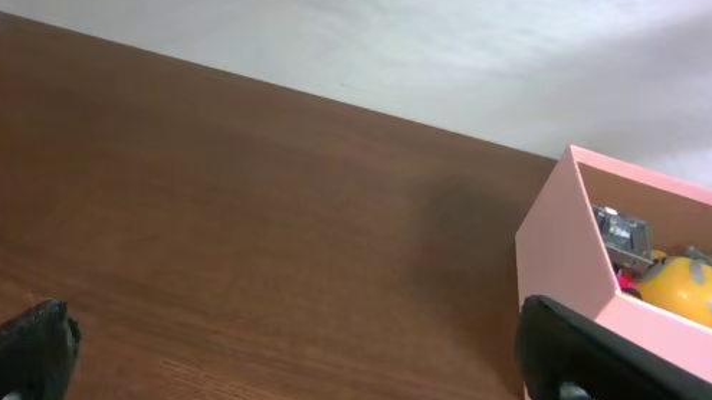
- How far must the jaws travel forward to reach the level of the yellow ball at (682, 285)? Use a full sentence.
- The forward distance from the fingertips along the approach axis to the yellow ball at (682, 285) is 16.6 cm.
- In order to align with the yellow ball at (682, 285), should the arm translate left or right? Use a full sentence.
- For alignment with the yellow ball at (682, 285), the direction of travel is right.
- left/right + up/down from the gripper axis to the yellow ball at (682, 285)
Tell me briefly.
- The gripper should go 25.2 cm right and 13.7 cm down.
